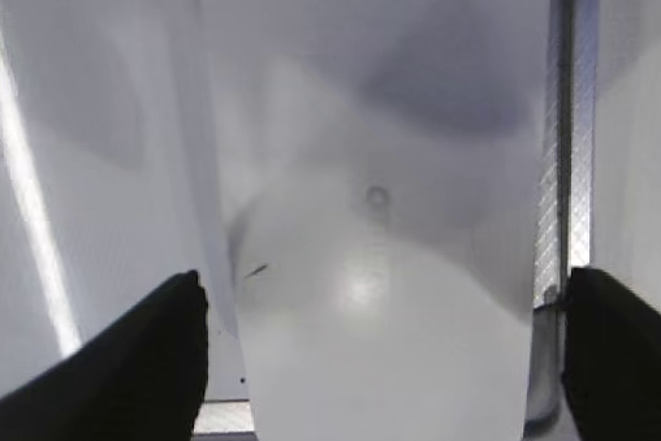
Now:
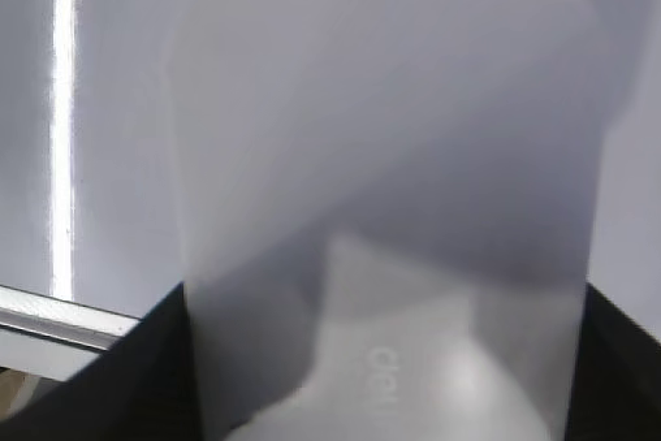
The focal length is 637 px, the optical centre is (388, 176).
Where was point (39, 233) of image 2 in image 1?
out of view
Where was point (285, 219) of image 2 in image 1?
out of view
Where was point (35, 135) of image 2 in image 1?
out of view
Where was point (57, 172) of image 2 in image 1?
out of view
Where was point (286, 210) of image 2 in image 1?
out of view
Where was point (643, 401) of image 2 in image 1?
on the gripper
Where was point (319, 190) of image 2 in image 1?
out of view
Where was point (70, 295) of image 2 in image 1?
out of view
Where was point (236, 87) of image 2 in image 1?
out of view
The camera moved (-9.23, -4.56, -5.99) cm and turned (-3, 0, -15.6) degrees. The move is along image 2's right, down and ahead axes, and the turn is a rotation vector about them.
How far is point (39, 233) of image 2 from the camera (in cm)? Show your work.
Match in image 1: out of view, so can't triangulate
Depth ≈ 25.4 cm
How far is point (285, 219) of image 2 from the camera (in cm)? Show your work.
Match in image 1: out of view, so can't triangulate
Depth ≈ 9.4 cm
